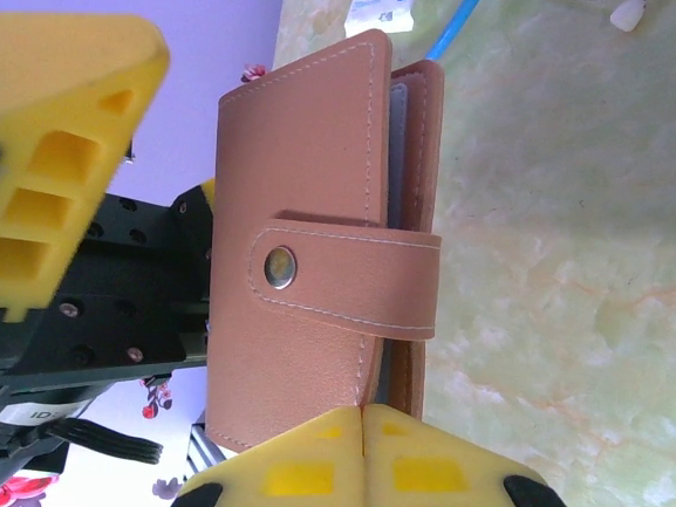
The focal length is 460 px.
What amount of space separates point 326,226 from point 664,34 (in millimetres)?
188

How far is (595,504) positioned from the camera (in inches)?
7.35

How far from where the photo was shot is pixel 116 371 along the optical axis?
134 millimetres

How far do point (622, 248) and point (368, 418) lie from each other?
162 mm

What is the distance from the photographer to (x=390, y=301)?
89 millimetres

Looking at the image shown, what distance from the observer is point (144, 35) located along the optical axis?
0.289 ft

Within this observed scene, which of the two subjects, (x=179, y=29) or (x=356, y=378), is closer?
(x=356, y=378)

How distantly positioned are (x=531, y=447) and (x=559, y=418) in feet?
0.07

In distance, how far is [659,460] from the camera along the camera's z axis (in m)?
0.17

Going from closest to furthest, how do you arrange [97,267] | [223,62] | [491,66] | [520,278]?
[97,267] < [520,278] < [491,66] < [223,62]

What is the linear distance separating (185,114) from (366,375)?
0.59 meters

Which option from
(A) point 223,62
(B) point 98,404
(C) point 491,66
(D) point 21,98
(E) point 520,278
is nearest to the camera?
(D) point 21,98

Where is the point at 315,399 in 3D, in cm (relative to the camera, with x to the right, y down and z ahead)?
(-0.5, 3.3, 10.4)

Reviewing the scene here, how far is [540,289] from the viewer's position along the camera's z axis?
0.726ft

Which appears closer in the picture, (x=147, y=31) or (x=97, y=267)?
(x=147, y=31)

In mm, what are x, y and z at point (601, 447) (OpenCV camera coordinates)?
(111, 82, 188)

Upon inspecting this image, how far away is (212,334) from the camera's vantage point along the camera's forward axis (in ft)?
0.44

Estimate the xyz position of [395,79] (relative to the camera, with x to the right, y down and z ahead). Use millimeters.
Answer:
(13, -41, 105)

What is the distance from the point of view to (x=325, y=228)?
99mm

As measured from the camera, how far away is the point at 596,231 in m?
0.20

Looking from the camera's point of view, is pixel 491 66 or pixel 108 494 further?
pixel 108 494

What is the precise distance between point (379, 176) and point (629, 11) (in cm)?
17.9

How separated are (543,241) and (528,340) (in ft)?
0.16
